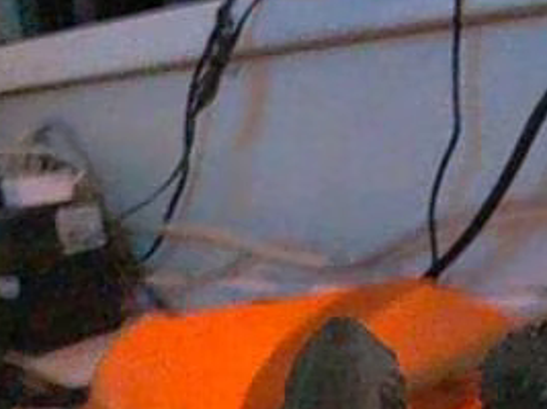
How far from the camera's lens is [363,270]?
1.705 feet

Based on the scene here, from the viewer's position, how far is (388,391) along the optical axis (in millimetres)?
86

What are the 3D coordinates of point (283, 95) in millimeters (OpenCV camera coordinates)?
(9, -71, 560)

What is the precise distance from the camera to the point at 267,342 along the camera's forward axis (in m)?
0.430

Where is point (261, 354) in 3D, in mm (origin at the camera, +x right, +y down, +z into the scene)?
(-6, 79, 427)

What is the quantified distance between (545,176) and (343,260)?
0.492 ft

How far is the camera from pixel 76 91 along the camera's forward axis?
2.354 feet

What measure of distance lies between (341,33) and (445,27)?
0.224 ft

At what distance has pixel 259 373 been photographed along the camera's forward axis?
0.421 m

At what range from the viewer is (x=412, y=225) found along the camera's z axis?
0.496m

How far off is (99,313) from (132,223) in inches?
3.15

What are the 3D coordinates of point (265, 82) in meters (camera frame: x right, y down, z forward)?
(-0.004, -0.080, 0.569)

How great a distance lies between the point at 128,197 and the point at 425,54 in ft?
1.007

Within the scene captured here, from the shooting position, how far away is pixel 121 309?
2.163 ft

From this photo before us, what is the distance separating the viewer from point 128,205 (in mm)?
696

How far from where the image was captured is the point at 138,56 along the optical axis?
630mm

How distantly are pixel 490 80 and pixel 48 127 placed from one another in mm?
436
